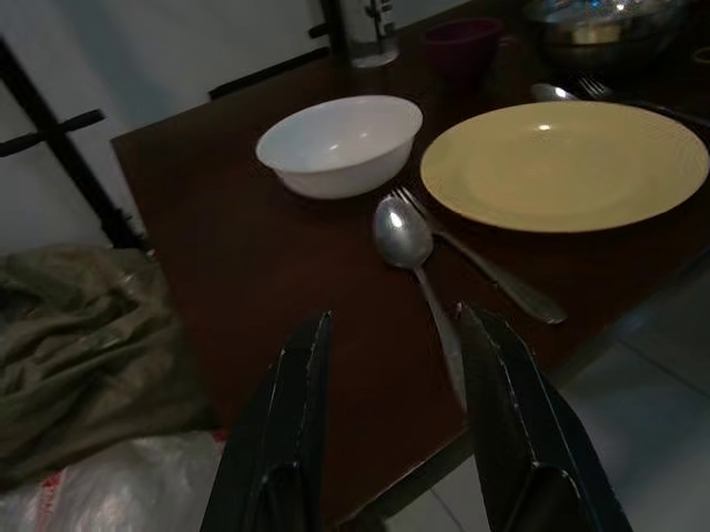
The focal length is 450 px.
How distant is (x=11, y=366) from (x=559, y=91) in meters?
0.870

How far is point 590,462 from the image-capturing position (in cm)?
6.7

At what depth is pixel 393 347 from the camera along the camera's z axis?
0.267 metres

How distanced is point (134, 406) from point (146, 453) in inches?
3.59

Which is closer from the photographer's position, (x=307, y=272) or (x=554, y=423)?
(x=554, y=423)

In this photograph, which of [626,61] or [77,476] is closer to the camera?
[626,61]

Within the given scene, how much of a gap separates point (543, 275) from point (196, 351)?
0.766ft

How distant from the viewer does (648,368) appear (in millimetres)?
928

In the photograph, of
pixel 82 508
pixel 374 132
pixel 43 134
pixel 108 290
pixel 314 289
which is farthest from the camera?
pixel 43 134

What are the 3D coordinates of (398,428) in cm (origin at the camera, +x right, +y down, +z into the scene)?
(1.8, 8.3, 22.9)

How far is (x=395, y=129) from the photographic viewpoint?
42.9cm

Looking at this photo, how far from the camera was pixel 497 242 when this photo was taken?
0.322 meters

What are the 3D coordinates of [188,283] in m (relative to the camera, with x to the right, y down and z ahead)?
(-0.141, 0.015, 0.363)

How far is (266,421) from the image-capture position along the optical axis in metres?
0.072

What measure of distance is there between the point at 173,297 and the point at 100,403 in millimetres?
520

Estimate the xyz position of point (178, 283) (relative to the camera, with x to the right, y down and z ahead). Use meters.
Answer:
(-0.150, 0.015, 0.367)

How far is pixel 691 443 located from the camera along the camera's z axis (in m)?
0.816

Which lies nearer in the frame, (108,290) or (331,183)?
(331,183)

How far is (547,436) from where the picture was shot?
0.228 ft

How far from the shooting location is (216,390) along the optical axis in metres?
0.272

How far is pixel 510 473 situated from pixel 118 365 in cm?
80.1

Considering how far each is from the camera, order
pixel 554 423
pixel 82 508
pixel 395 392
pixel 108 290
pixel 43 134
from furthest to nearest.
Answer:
pixel 43 134
pixel 108 290
pixel 82 508
pixel 395 392
pixel 554 423

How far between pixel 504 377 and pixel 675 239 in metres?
0.272
